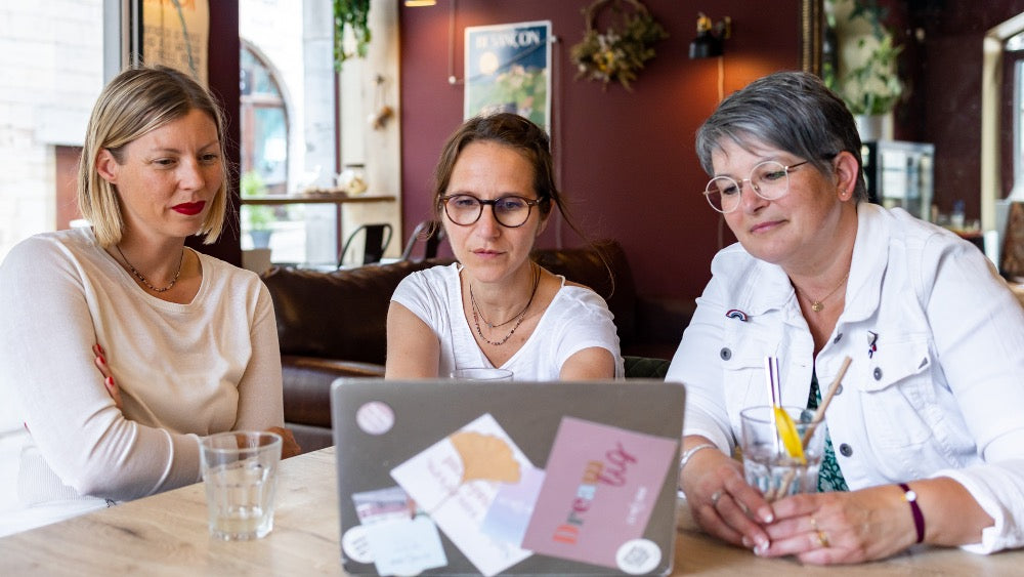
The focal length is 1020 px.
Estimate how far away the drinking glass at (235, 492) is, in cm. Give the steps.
Edge pixels: (239, 431), (239, 541)
Actual size ≈ 13.0 cm
Apparent size = 541 - 431 = 110 px
Distance = focal length × actual size / apparent size = 1020 × 13.0 / 110 = 120.5 cm
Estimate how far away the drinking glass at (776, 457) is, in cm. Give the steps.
Edge pixels: (769, 406), (769, 502)
Actual size ≈ 11.3 cm
Apparent size = 502 - 406 = 96 px
Distance = focal length × actual size / apparent size = 1020 × 11.3 / 96 = 120.1 cm
